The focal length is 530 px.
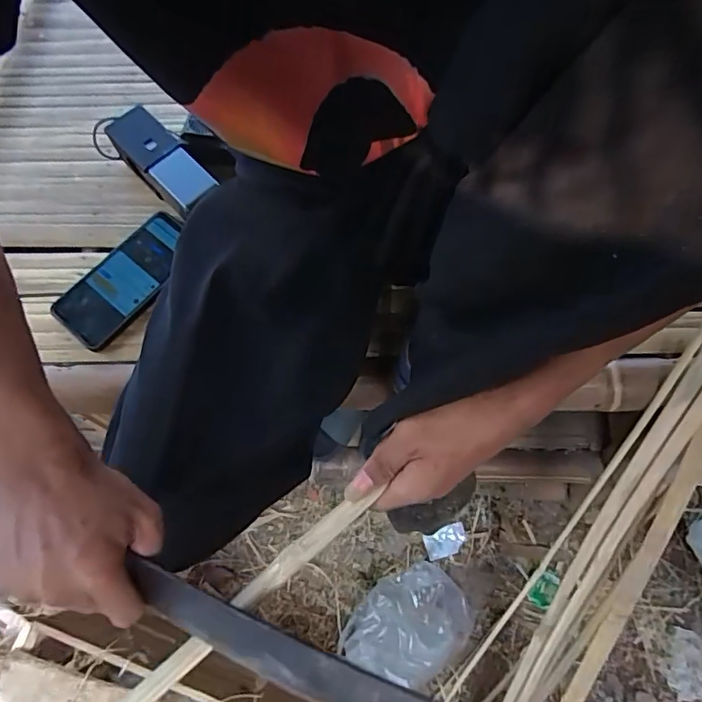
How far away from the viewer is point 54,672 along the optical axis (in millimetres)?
701

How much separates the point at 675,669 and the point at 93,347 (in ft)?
4.13

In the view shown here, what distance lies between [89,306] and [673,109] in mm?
592

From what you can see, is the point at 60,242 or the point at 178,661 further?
the point at 60,242

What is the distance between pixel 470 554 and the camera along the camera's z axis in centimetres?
113.5

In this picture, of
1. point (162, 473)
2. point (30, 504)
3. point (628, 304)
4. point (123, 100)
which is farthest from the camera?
point (123, 100)

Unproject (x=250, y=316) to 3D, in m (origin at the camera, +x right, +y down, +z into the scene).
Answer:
(-0.086, -0.030, 0.452)

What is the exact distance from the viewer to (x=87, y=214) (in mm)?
656

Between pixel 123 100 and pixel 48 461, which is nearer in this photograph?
pixel 48 461

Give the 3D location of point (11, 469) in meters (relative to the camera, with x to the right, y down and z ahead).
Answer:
(-0.207, 0.072, 0.321)

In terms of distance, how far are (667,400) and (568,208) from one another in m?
0.47

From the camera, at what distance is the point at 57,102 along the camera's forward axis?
2.365 ft

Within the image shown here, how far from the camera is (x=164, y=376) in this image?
1.567 ft

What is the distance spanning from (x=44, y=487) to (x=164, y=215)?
397mm

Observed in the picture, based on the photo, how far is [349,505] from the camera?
0.36 meters

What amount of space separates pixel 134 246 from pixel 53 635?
55.5 centimetres

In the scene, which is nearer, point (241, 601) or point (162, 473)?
point (241, 601)

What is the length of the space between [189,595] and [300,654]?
8.0 centimetres

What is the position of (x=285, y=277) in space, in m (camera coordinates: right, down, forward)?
(-0.055, -0.061, 0.438)

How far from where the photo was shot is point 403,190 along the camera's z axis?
35.3cm

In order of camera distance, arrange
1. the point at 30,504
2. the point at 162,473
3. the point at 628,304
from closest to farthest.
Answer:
the point at 628,304
the point at 30,504
the point at 162,473

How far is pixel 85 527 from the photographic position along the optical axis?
1.053 ft

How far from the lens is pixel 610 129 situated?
0.15 meters
